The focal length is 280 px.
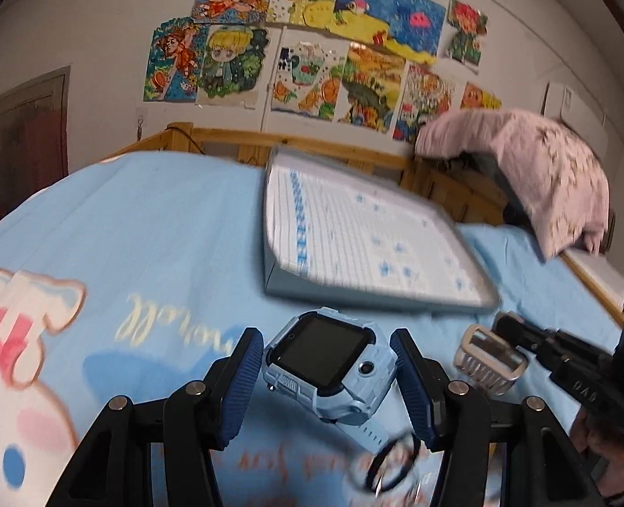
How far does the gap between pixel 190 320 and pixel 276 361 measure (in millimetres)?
110

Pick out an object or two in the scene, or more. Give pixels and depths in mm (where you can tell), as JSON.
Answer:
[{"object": "wooden headboard", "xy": [331, 147], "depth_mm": 1088}, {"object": "pink quilt", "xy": [534, 166], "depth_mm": 520}, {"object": "light blue cartoon bedsheet", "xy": [150, 229], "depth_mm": 232}, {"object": "light blue smartwatch", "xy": [331, 367], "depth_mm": 98}, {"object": "hair clip", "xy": [489, 360], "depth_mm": 184}, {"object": "black hair tie", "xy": [394, 464]}]

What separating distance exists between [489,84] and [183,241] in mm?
1508

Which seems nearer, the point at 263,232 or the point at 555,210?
the point at 263,232

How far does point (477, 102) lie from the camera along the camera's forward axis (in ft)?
3.44

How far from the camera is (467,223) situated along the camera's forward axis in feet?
2.96

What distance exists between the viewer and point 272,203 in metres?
0.34

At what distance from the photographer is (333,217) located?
36.8 centimetres

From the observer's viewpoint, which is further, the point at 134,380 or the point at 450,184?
the point at 450,184

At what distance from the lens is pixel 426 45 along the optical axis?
0.89m

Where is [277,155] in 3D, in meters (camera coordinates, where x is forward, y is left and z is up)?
(0.398, 0.052, 0.146)

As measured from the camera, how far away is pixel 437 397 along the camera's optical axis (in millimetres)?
68

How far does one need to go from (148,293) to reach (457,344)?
0.33 metres

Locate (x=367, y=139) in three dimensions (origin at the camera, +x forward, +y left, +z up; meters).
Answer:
(1.124, -0.234, 0.495)

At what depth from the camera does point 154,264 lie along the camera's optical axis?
0.668 ft

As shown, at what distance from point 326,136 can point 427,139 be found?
41.9 centimetres

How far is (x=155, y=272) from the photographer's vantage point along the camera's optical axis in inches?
7.78

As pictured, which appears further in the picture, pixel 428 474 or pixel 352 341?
pixel 428 474
